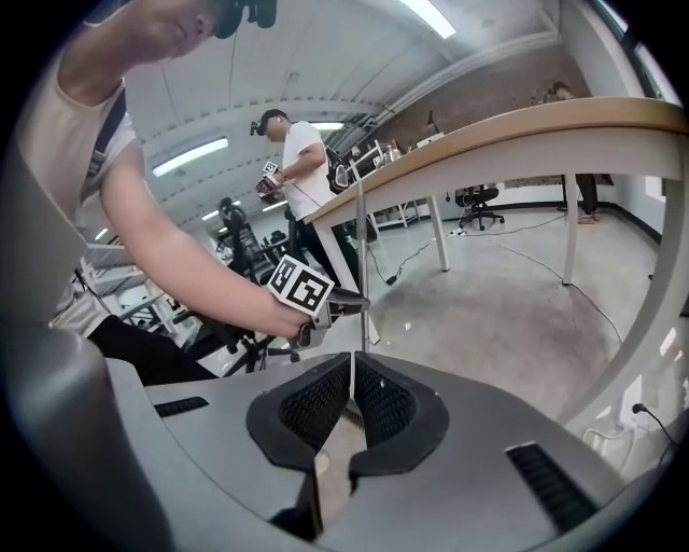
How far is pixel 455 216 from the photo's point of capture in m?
2.24

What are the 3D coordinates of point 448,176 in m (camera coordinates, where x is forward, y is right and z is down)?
(0.175, 0.129, -0.130)

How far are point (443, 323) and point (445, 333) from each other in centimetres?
6.8

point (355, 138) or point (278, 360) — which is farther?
point (355, 138)

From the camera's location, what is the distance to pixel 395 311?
3.301 ft

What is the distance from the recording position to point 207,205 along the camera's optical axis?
3269mm

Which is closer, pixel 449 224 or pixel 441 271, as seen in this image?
pixel 441 271

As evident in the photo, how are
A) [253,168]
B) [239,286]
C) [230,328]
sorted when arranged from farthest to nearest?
[253,168]
[230,328]
[239,286]

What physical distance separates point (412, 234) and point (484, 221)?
1.07 m

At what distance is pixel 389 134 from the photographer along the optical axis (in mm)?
2621

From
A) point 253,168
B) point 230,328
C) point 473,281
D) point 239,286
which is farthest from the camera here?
point 253,168

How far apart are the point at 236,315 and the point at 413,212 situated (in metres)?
3.72

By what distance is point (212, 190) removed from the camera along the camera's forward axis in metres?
2.85

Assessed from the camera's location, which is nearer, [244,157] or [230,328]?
[230,328]

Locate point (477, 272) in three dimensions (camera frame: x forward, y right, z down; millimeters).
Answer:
(978, 900, -25)

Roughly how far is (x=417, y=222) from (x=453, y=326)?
2.89m

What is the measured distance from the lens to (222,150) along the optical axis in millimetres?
1928

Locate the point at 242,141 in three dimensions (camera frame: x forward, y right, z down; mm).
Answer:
(2010, -1815, -2277)

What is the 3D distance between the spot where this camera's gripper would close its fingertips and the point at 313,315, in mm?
142

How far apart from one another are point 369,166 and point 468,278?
3.19 m

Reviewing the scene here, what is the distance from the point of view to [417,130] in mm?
2215

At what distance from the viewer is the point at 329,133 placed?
8.918ft

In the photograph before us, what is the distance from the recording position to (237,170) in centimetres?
273.9

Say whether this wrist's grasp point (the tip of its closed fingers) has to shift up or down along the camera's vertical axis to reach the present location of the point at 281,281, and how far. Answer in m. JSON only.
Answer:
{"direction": "up", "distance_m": 0.044}

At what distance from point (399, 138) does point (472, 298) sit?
3280 mm

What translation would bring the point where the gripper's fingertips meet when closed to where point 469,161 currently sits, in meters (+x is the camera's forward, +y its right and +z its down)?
(0.036, 0.148, -0.188)

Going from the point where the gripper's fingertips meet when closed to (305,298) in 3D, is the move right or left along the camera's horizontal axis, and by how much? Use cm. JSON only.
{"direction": "left", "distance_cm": 5.7}
